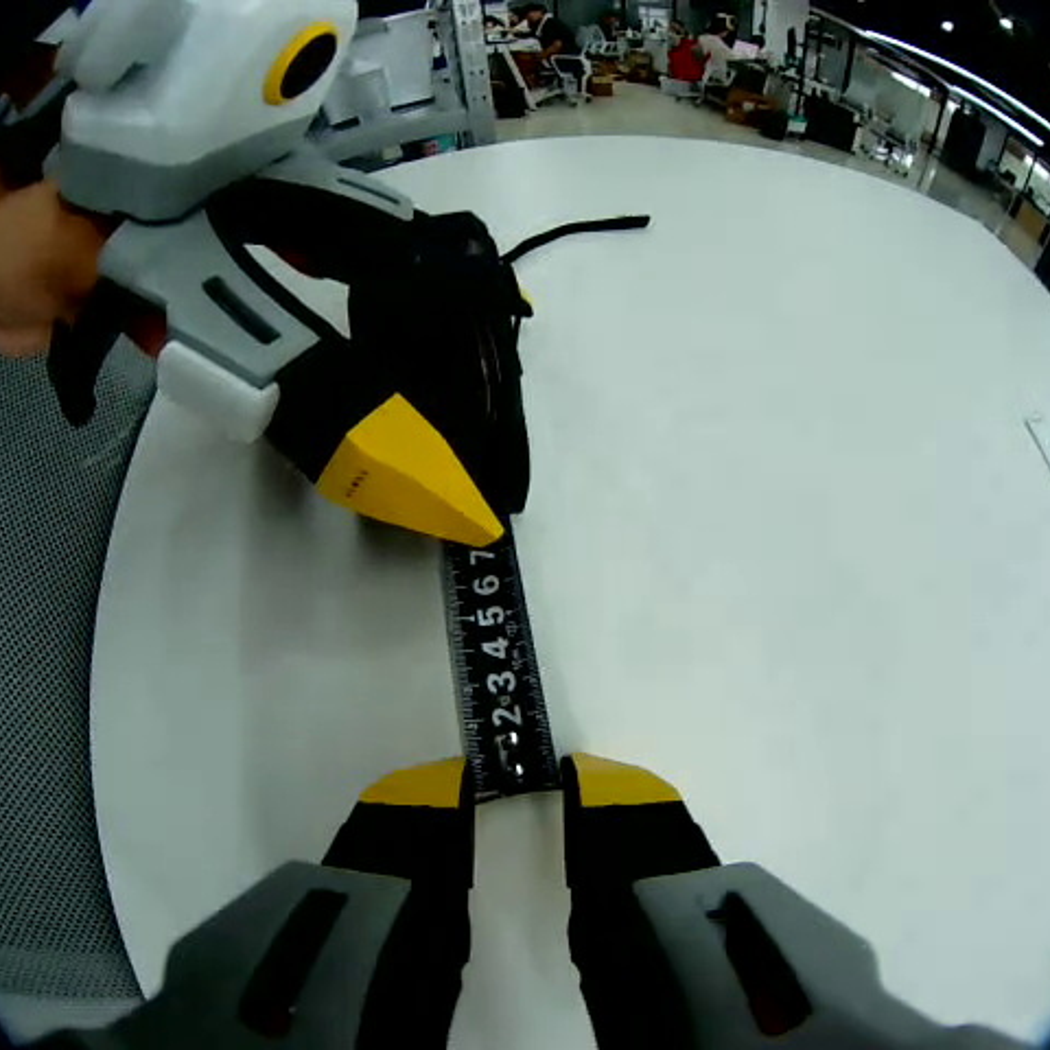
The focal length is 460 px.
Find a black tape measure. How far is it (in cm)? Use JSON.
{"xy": [508, 744], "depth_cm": 11.1}
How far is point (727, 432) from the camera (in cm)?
16.6
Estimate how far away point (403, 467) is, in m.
0.10
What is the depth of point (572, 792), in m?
0.09
